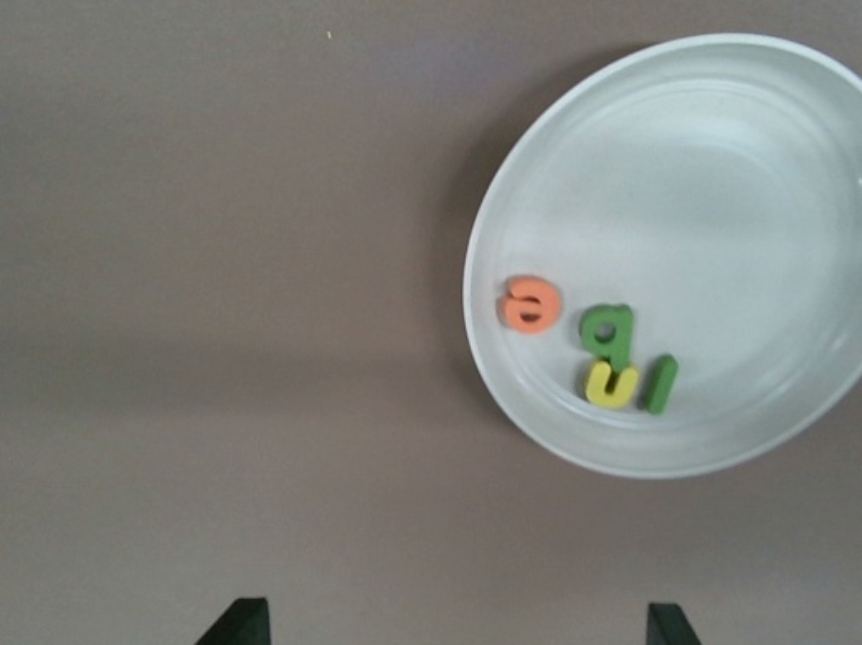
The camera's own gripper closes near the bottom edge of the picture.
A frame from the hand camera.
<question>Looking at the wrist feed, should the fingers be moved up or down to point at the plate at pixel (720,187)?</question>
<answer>Direction: up.</answer>
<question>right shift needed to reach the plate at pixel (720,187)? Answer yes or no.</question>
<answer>Yes.</answer>
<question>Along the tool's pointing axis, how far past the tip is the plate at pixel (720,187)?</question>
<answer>12.8 cm in the pointing direction.</answer>
